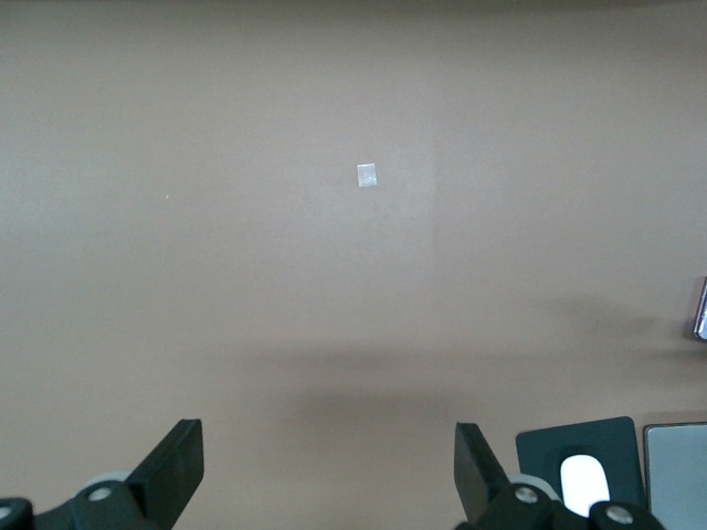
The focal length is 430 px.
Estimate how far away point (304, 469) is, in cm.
60.2
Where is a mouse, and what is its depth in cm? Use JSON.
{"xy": [583, 483], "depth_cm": 56.8}
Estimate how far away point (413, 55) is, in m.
0.571
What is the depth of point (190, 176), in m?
0.592
